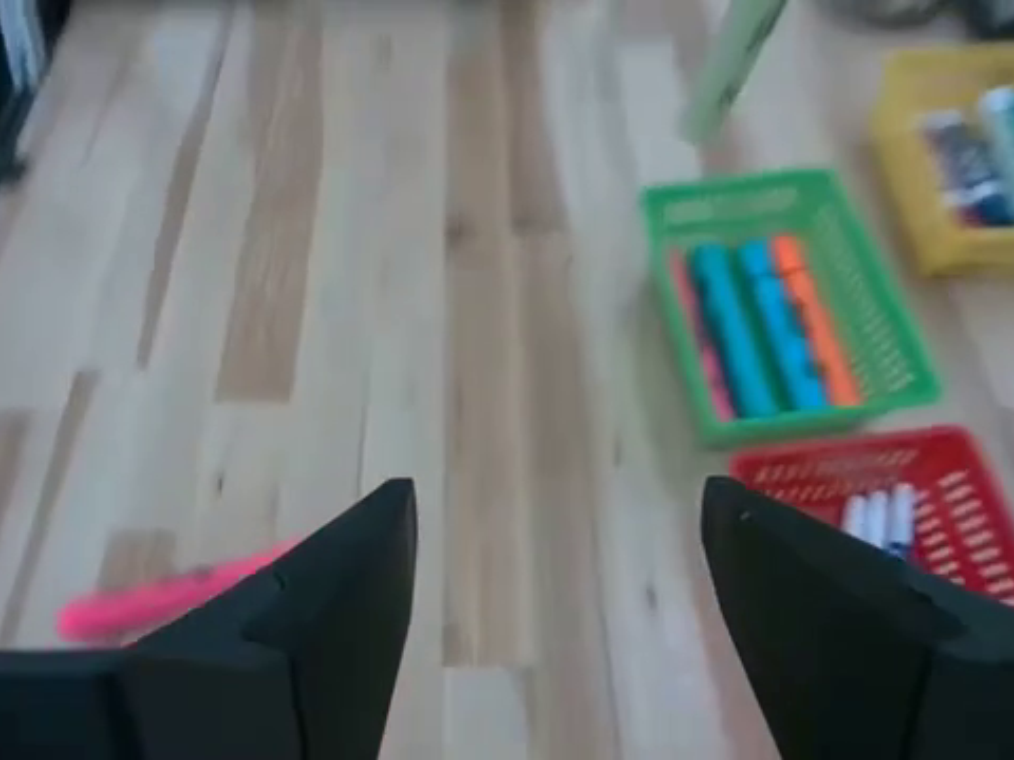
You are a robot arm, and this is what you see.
A curtain drawn across the picture starting from the right side would cover which first, the blue marker at (x=729, y=328) or the pink highlighter at (x=104, y=615)?
Options: the pink highlighter | the blue marker
the blue marker
To crop this photo so the blue marker at (x=729, y=328) stays in but the pink highlighter at (x=104, y=615) is cut off, which side should I trim from, right or left?
Options: right | left
left
In OpenGL-style texture coordinates with v = 0 at the bottom of the image, which has the smaller v, the pink highlighter at (x=104, y=615) or the blue marker at (x=729, y=328)?
Options: the pink highlighter | the blue marker
the pink highlighter
